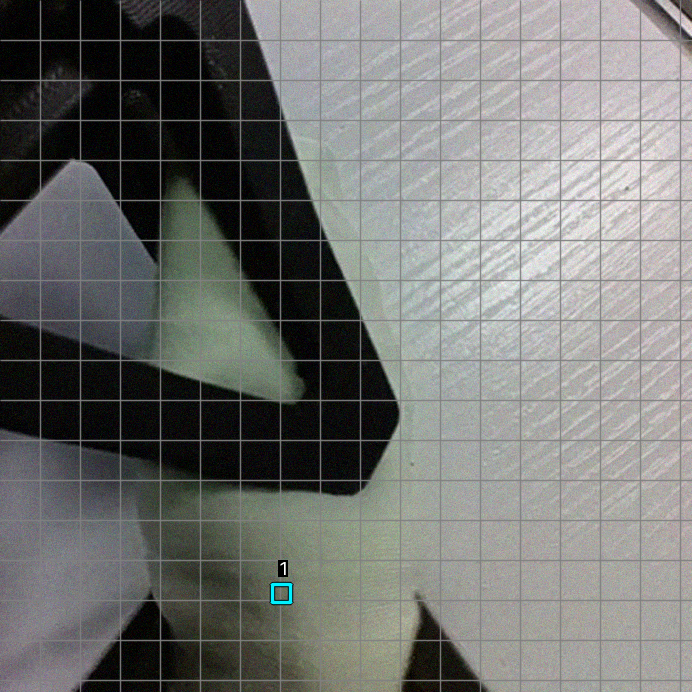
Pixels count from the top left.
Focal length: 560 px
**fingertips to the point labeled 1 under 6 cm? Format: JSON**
{"value": true}

